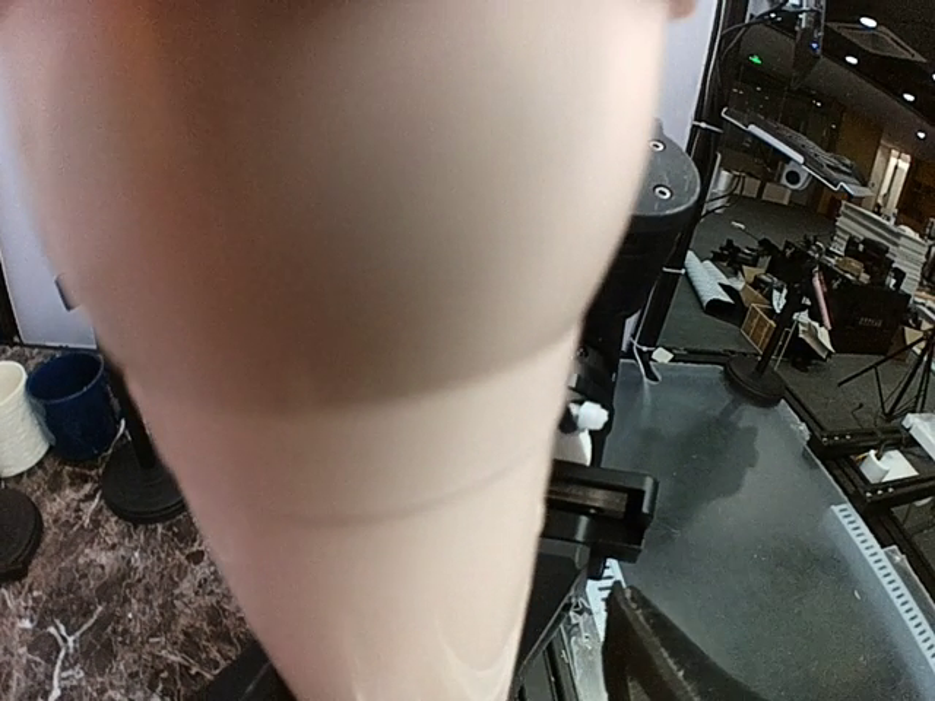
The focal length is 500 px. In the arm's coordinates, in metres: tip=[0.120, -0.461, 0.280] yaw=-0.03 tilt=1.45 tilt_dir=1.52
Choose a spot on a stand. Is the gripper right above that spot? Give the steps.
Stand: pixel (140, 492)
Where the gripper would land: below the image
Offset right in the image ≈ -0.261 m
Offset up in the image ≈ 0.212 m
Image right, in the arm's axes = (cos(yaw), sin(yaw)) = (cos(-0.03), sin(-0.03)) = (1.000, -0.030)
Image up, in the arm's axes = (-sin(yaw), cos(yaw)) = (0.030, 1.000)
Move = offset right * image right + offset up * image up = -0.261 * (1.000, -0.030) + 0.212 * (0.030, 1.000) = (-0.255, 0.220) m
New position = tip + move = (0.120, -0.461) + (-0.255, 0.220) = (-0.135, -0.241) m
Length of the move = sqrt((-0.255)^2 + 0.220^2) = 0.337 m
Lined up (within 0.02 m)? 0.337 >= 0.02, so no
